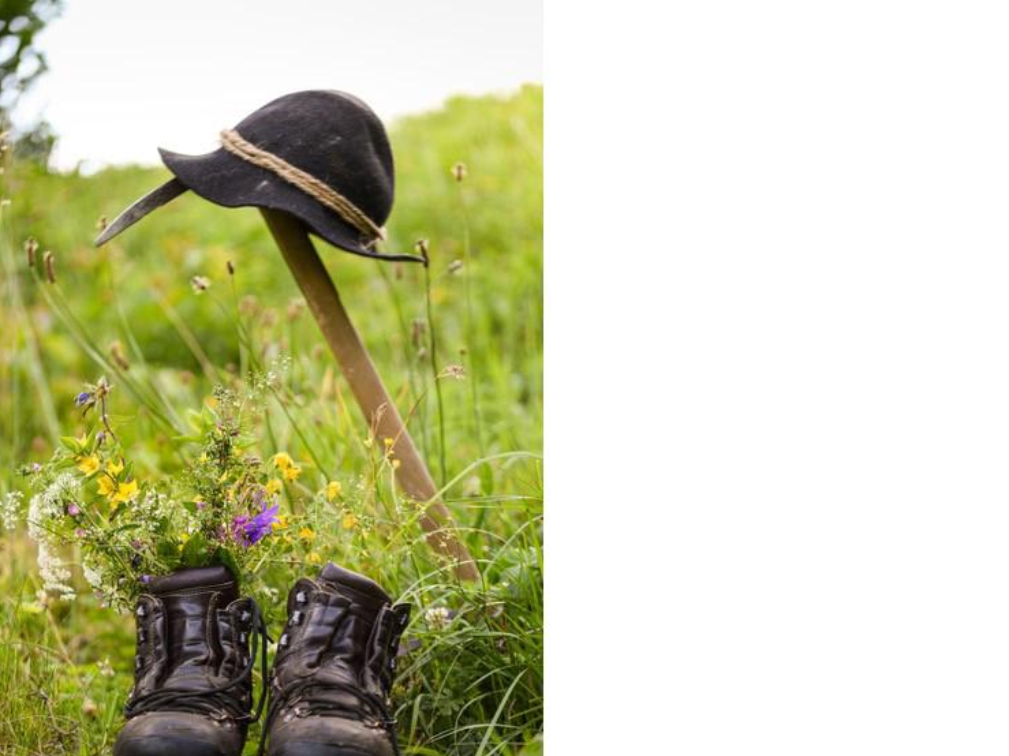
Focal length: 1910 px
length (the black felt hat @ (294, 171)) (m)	0.29
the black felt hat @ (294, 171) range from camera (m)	1.86
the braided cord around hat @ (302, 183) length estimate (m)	0.19
